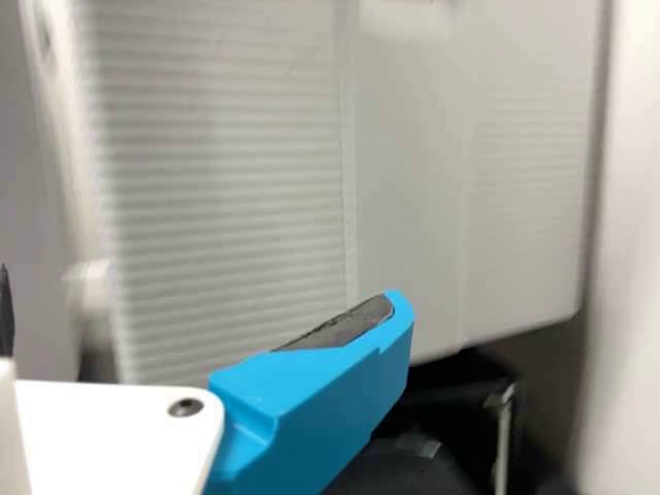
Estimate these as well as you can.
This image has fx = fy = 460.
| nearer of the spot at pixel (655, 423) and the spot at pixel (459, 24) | The spot at pixel (459, 24) |
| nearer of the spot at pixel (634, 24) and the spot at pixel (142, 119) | The spot at pixel (142, 119) |
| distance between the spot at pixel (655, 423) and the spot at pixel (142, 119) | 32.1 cm |
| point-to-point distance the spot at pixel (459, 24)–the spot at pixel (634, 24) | 10.4 cm |
